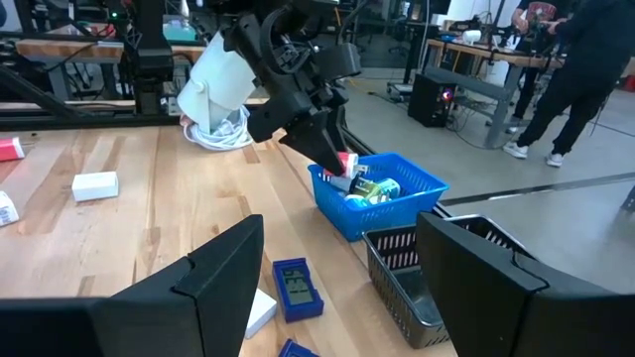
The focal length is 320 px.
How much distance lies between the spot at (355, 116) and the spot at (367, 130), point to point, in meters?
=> 0.444 meters
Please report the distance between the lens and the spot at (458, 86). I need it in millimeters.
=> 3348 millimeters
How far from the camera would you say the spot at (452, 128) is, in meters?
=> 3.557 meters
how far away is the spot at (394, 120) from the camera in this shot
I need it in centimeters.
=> 364.3 centimeters
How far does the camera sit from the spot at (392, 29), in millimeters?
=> 4282 millimeters
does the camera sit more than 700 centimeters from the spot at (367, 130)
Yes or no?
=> No
